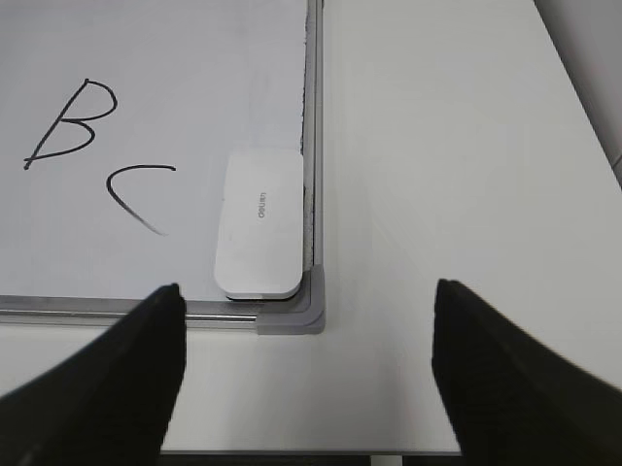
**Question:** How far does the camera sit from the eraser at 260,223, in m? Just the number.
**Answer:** 0.352

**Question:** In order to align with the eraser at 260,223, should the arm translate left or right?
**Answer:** left

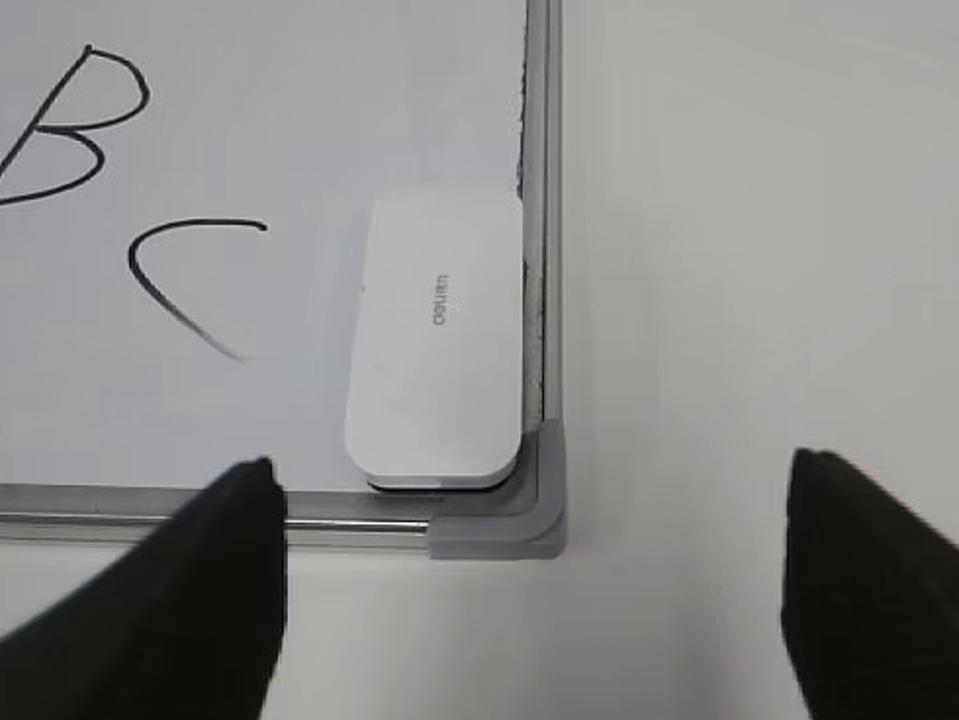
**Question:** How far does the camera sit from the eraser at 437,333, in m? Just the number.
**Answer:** 0.354

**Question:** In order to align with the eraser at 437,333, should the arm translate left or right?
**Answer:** left

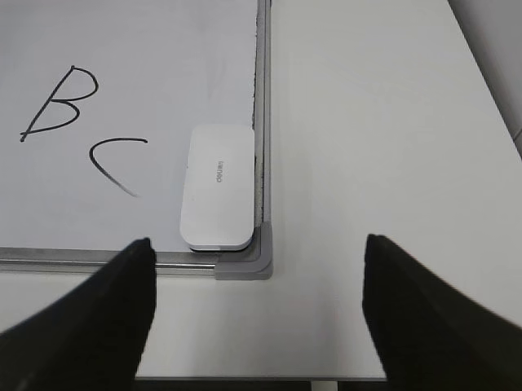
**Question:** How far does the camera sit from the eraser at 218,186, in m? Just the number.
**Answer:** 0.353

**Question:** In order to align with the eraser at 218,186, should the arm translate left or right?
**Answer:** left

